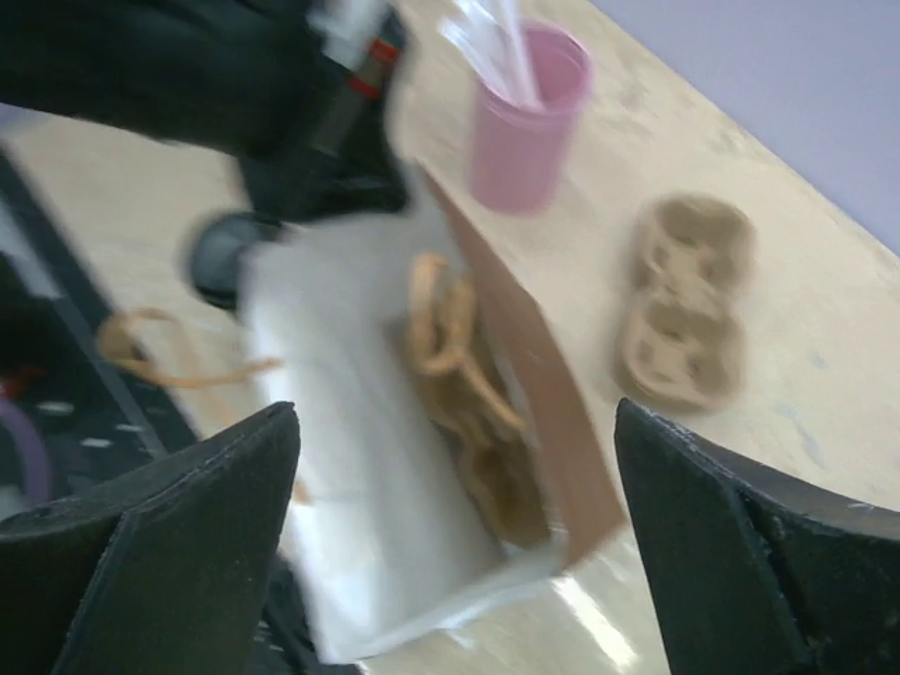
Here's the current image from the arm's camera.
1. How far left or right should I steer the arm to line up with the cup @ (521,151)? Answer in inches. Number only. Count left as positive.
-2.2
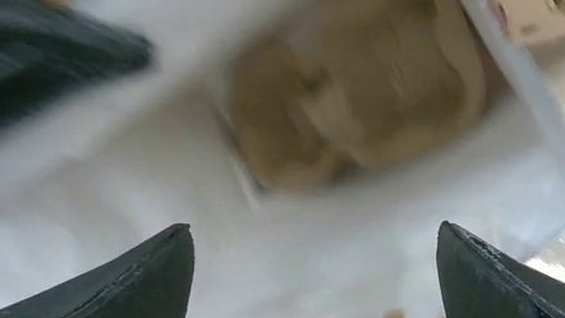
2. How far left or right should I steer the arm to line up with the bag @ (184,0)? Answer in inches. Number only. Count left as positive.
1.6
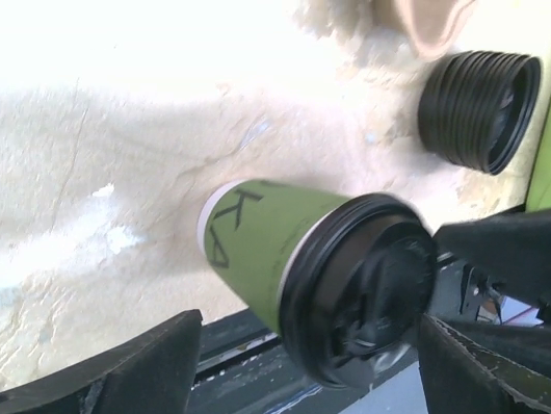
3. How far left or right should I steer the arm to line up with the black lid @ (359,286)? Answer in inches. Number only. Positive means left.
-0.8
